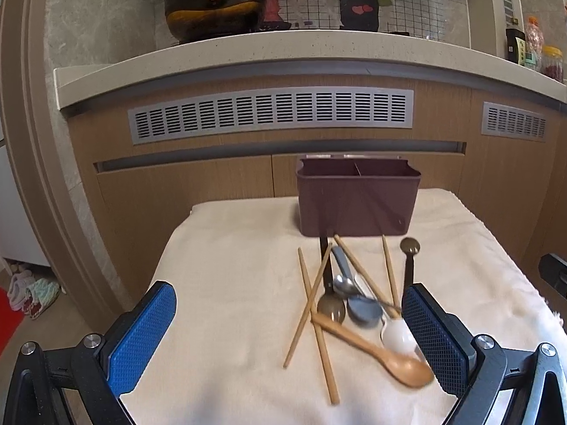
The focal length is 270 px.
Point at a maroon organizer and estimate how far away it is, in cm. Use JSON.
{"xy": [346, 195], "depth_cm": 37.7}
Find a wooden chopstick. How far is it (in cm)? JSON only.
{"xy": [319, 274], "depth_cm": 33.4}
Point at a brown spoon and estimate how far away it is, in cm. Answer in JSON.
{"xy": [406, 370], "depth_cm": 20.1}
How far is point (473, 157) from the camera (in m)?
0.515
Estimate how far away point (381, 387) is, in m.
0.194
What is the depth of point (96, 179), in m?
0.542
